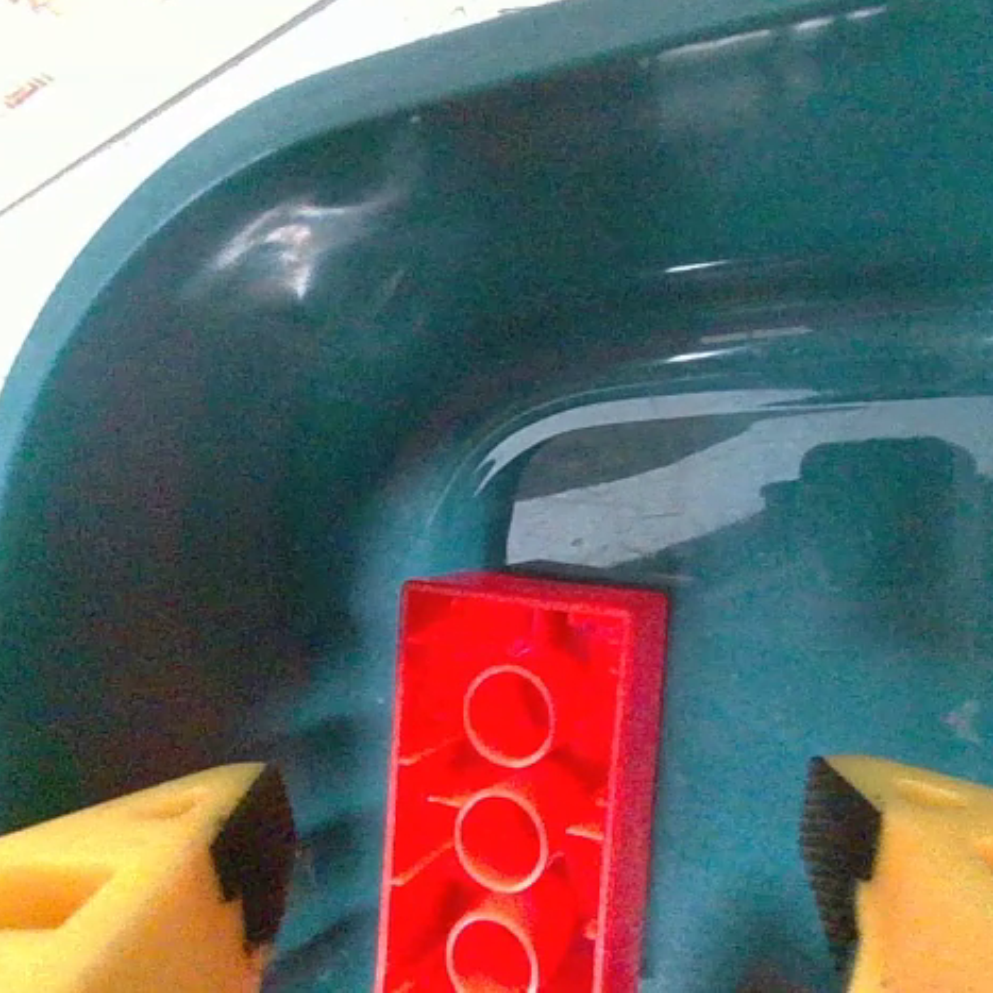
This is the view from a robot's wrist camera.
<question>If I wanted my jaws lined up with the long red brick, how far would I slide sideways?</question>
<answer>0.3cm to the left</answer>
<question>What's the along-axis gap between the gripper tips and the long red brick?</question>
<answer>0.9cm</answer>
